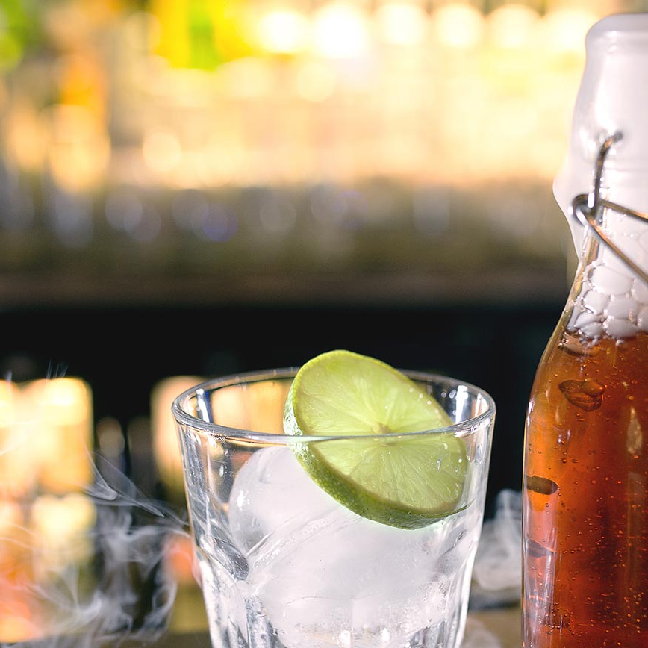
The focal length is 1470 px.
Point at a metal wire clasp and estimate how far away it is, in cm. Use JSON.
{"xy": [599, 202], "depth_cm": 35.8}
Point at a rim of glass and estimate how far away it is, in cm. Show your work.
Location: (310, 439)
Opposite edges: (170, 407), (491, 410)
Size in pixels = √((491 - 170)² + (410 - 407)²) = 321 px
Real size ≈ 8.0 cm
Distance = focal length · real size / size in pixels = 1470 · 8.0 / 321 = 36.6 cm
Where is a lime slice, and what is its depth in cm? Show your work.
Location: (374, 456)
Opposite edges: (301, 369), (452, 513)
Size in pixels = √((452 - 301)² + (513 - 369)²) = 209 px
Real size ≈ 5.1 cm
Distance = focal length · real size / size in pixels = 1470 · 5.1 / 209 = 35.9 cm
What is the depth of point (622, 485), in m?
0.365
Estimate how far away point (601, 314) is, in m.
0.377
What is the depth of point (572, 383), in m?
0.375
